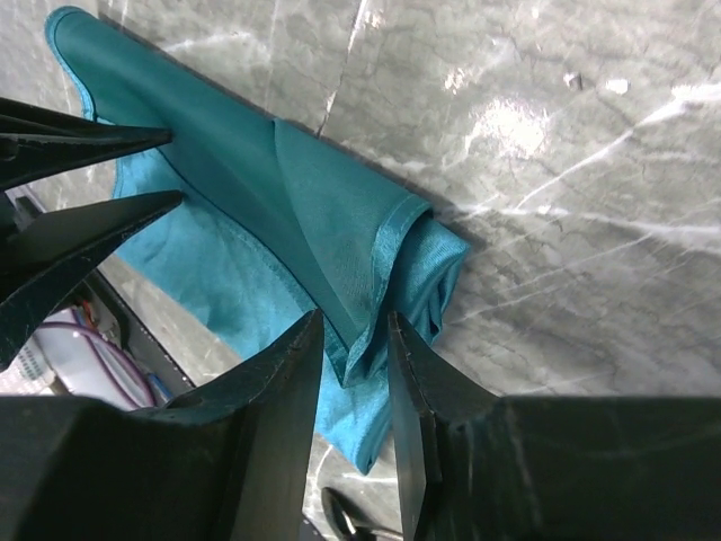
<question>From the camera, how far is point (346, 175)?</question>
<answer>15.9 centimeters</answer>
<question>farther from camera: point (248, 493) than point (56, 333)?</question>
<answer>No</answer>
<question>Tell me the distance from the viewpoint to point (661, 46).</question>
<answer>9.8 centimeters</answer>
<question>How far does the camera sit from point (172, 95)?</question>
<answer>20.2 centimeters</answer>
